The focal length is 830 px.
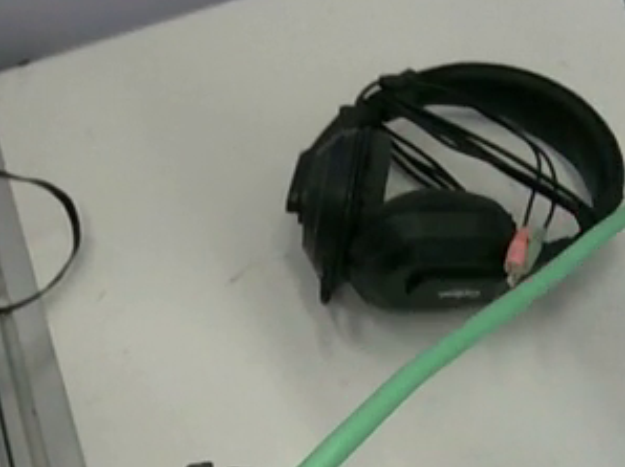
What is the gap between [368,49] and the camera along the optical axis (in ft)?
2.04

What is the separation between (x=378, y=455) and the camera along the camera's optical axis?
0.42 m

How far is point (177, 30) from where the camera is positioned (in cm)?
64.8

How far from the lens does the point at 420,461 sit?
16.28 inches

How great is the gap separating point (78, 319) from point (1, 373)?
0.181ft

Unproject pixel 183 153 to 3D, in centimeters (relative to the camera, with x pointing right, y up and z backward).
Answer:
(-8.8, 5.3, -56.2)

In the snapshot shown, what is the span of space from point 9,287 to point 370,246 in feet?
0.74

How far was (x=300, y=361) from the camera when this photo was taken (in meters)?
0.45

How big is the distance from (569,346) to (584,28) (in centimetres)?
27.2

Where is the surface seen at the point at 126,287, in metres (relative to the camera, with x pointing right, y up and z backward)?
(-0.112, -0.033, -0.490)

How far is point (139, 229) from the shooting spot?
1.707ft

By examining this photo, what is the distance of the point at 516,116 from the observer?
1.823 feet

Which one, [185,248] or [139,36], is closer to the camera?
[185,248]

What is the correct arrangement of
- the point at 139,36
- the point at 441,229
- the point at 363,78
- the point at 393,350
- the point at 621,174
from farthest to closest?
1. the point at 139,36
2. the point at 363,78
3. the point at 621,174
4. the point at 393,350
5. the point at 441,229

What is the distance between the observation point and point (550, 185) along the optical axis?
473 millimetres

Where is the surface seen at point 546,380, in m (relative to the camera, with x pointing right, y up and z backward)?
(0.123, -0.078, -0.443)

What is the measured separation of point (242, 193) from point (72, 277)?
0.397ft

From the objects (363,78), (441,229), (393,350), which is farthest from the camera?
(363,78)

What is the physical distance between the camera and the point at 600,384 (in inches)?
17.36

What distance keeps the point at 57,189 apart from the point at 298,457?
25.0cm

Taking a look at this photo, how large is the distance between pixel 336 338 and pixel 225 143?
0.17 metres

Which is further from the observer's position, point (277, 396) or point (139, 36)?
point (139, 36)

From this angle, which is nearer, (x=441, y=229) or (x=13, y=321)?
(x=441, y=229)
